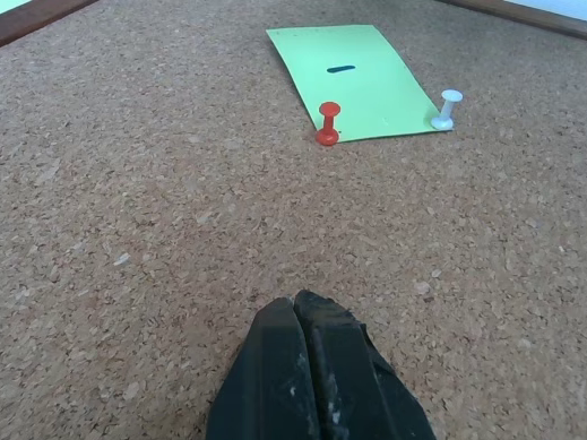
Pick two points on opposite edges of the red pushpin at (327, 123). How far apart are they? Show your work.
True span: about 1.3 cm
Endpoints: (327, 145), (328, 102)
Span in pixels = sqrt((328 - 327)^2 + (145 - 102)^2) = 43 px
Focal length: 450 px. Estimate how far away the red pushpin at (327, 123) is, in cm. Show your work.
Depth = focal length * true span / span in pixels = 450 * 1.3 / 43 = 13.6 cm
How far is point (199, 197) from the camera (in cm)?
12.8
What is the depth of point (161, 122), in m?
0.149
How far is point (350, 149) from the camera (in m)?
0.148
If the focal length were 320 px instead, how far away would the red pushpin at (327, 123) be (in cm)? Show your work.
Depth = focal length * true span / span in pixels = 320 * 1.3 / 43 = 9.7 cm
